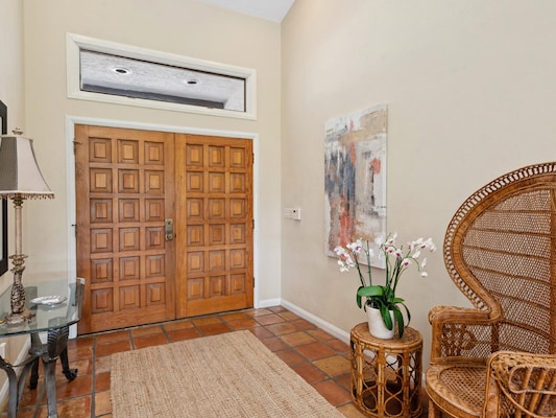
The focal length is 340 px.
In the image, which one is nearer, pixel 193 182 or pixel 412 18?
pixel 412 18

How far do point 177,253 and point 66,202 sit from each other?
3.81ft

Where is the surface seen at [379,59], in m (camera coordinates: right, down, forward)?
(0.80, -1.18, 2.69)

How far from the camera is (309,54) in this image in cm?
363

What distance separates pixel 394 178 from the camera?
2.55 meters

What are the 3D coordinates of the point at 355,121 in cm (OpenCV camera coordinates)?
(66, -74, 290)

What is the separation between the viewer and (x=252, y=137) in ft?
13.3

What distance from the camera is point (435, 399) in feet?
4.72

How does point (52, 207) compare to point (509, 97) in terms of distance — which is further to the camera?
point (52, 207)

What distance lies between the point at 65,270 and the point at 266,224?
2.11m

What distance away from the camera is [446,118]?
2149mm

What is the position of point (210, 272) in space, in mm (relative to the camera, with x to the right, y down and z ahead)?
(-772, 720, 3943)

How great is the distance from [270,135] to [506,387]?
3.44 meters

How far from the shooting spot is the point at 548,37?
163cm

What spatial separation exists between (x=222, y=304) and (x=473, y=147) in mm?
3074

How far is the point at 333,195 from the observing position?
318 centimetres

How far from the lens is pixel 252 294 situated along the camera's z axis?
13.7 feet

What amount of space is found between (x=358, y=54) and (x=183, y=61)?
1908mm

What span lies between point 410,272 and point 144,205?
8.69 feet

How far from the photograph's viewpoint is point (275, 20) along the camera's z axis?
13.7 ft

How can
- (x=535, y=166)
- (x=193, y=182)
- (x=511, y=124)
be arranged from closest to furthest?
(x=535, y=166)
(x=511, y=124)
(x=193, y=182)

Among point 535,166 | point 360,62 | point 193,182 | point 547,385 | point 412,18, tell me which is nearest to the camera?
point 547,385

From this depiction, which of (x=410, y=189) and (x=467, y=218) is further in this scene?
(x=410, y=189)
